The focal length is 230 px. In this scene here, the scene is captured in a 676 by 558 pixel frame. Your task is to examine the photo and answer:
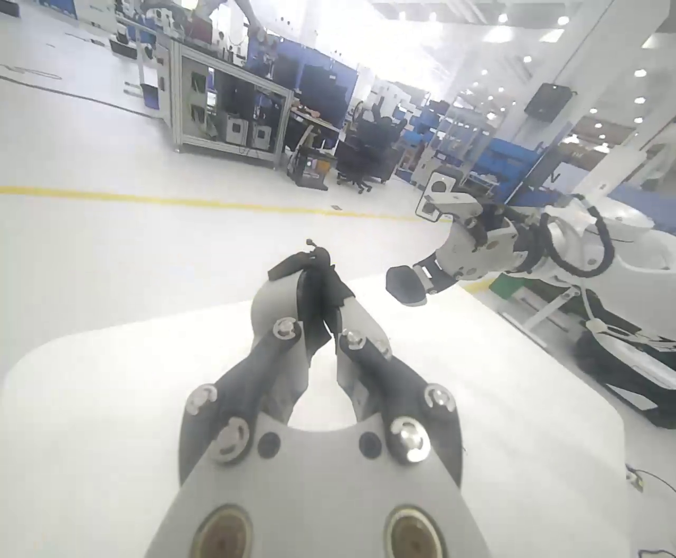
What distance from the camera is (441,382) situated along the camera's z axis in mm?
452

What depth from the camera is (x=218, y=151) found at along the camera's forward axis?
2898 mm

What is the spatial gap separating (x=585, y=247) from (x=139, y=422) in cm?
50.2

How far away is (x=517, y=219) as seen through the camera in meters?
0.243

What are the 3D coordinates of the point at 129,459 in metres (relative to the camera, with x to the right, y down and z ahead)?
(-0.195, 0.182, 0.235)

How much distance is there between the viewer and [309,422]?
1.050ft

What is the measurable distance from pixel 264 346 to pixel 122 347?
13.63 inches

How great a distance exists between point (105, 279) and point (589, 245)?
1597 mm

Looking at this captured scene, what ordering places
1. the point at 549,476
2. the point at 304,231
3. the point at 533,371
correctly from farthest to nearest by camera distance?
the point at 304,231 → the point at 533,371 → the point at 549,476

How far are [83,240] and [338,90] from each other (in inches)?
121.85

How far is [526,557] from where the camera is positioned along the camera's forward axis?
0.283m

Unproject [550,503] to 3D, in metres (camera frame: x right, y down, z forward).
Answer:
(0.327, 0.328, 0.342)

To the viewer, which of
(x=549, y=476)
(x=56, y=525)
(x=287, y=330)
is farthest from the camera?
(x=549, y=476)

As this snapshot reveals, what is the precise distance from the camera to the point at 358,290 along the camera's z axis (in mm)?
593

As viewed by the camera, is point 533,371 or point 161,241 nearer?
point 533,371

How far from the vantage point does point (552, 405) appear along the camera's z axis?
1.663 feet

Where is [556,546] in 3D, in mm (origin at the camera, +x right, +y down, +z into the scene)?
(297, 345, 302)

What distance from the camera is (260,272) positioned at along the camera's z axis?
1.533m

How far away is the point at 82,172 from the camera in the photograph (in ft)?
5.594

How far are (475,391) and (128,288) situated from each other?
4.674 feet

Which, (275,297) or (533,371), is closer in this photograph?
(275,297)

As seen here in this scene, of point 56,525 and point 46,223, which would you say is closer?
point 56,525

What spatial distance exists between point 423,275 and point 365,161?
4.146 metres
